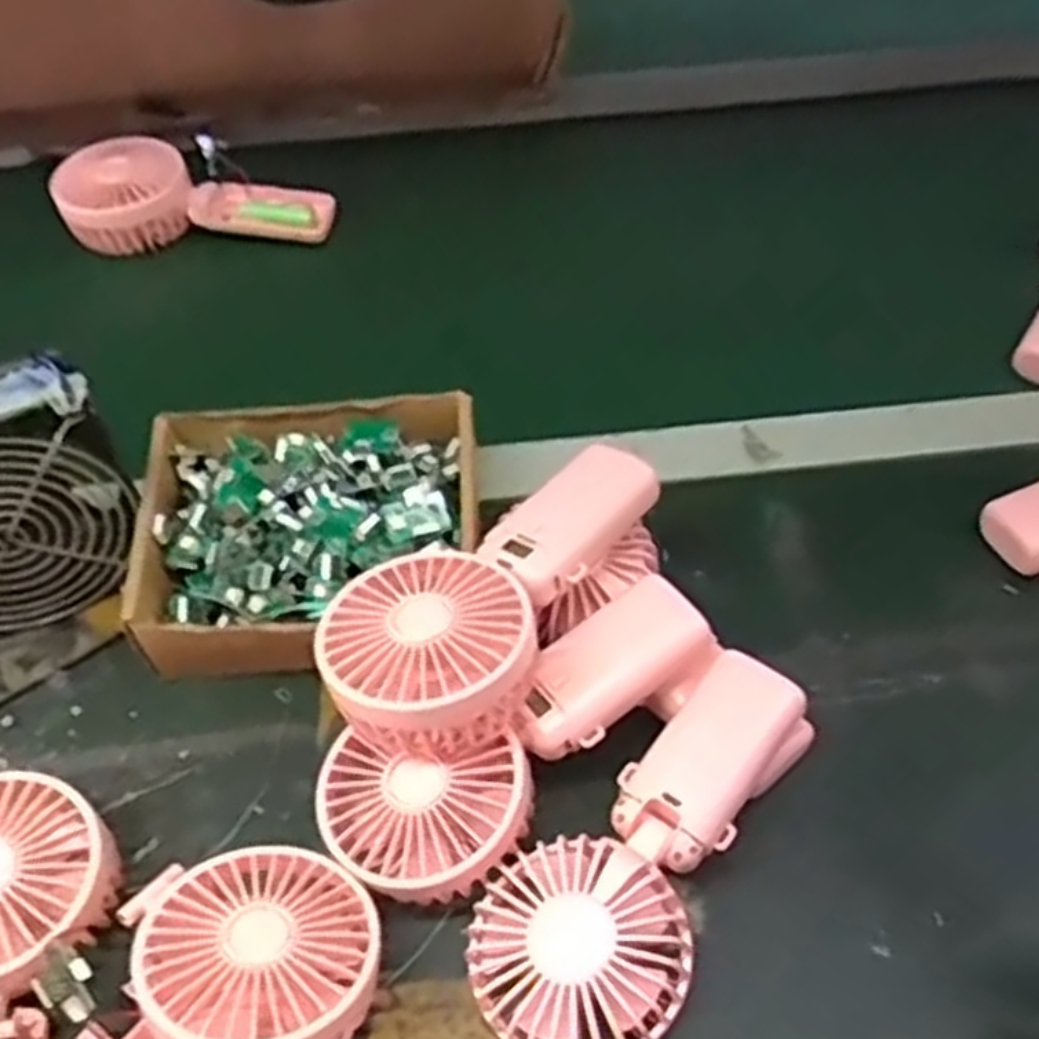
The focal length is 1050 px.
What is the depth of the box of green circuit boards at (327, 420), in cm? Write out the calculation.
Endpoints: (132, 535), (479, 533)
True size ≈ 18.0 cm
Size in the image = √((479 − 132)² + (535 − 533)²) = 347 px
Distance = focal length × true size ÷ size in the image = 1050 × 18.0 ÷ 347 = 54.5 cm
